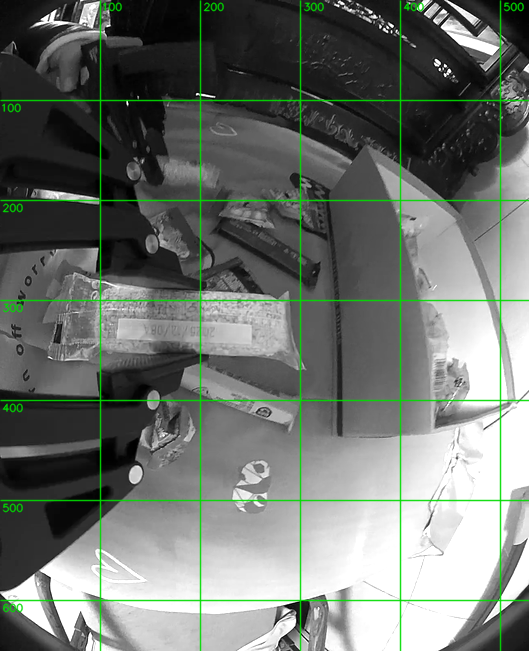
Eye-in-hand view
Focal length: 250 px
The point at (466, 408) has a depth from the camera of 24.8 centimeters.
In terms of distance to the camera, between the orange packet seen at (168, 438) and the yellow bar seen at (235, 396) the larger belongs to the yellow bar.
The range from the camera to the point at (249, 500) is 17.3 centimeters.
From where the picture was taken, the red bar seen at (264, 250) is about 25.7 centimeters away.
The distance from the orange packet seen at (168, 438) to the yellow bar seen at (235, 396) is 6.2 centimeters.
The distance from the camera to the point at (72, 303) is 9.0 centimeters.
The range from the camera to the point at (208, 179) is 20.3 centimeters.
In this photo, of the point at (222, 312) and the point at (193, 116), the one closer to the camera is the point at (222, 312).
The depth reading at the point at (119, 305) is 9.4 centimeters.
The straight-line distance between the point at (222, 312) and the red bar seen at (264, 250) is 16.2 centimeters.
